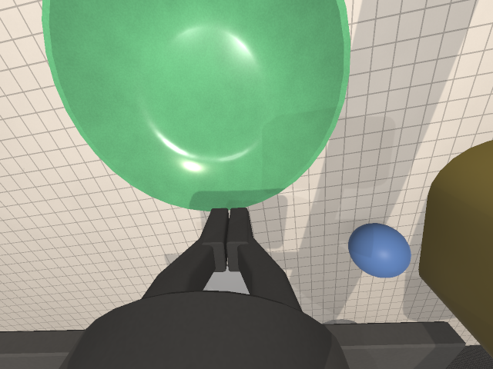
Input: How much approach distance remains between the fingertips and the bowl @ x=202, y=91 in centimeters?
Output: 4
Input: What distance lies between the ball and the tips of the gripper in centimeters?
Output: 11
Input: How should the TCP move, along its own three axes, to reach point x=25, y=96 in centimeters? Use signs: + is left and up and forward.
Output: [+14, +7, +5]
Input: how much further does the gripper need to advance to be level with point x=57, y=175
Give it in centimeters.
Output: 5
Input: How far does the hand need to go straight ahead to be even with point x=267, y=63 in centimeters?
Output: 4
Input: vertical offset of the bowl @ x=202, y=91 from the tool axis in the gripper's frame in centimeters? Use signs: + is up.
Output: +7
